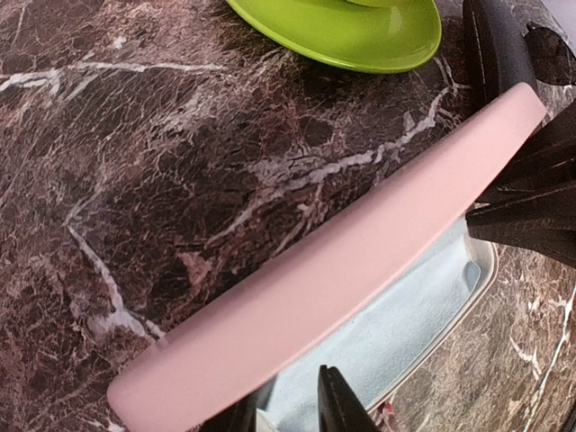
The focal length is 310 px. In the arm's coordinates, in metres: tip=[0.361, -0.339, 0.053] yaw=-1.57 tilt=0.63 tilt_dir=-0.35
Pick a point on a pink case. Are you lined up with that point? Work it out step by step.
Pink case: at (229, 348)
Going straight down, the gripper lands at: (267, 353)
Error right in the picture ≈ -0.021 m
Error up in the picture ≈ 0.024 m
Picture right, in the arm's axes = (cos(yaw), sin(yaw)) = (cos(-1.57), sin(-1.57)) = (0.001, -1.000)
Picture up, in the arm's axes = (-sin(yaw), cos(yaw)) = (1.000, 0.001)
Move = error right × picture right + error up × picture up = -0.021 × (0.001, -1.000) + 0.024 × (1.000, 0.001) = (0.024, 0.021) m
Target = tip + move = (0.361, -0.339) + (0.024, 0.021) = (0.385, -0.318) m
Distance to move = √(0.024² + 0.021²) = 0.032 m
Lined up (within 0.02 m)? 0.032 ≥ 0.02, so no
